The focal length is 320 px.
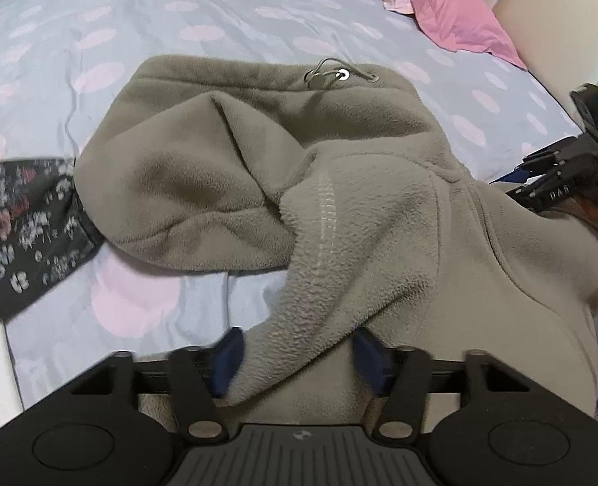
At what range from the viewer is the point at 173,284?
21.9cm

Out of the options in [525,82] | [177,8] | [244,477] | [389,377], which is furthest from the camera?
[525,82]

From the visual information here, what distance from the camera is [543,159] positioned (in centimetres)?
31.4

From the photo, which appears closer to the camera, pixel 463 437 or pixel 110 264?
pixel 463 437

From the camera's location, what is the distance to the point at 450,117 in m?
0.451

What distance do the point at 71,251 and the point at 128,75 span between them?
0.812 ft

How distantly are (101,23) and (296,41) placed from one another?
14.20 inches

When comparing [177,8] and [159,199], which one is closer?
[159,199]

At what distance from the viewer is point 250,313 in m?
0.224

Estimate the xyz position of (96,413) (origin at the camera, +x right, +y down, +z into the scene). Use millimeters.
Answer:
(-45, 37, 54)

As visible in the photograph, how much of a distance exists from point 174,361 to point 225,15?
59.3 cm

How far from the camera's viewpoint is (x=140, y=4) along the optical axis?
0.457 m

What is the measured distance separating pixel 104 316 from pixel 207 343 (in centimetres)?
7.9

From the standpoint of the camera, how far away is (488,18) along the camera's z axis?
66.4 centimetres

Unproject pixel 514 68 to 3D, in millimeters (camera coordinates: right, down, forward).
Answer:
(670, -555, 736)

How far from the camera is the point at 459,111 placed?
18.48 inches

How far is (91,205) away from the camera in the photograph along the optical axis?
19.3 cm
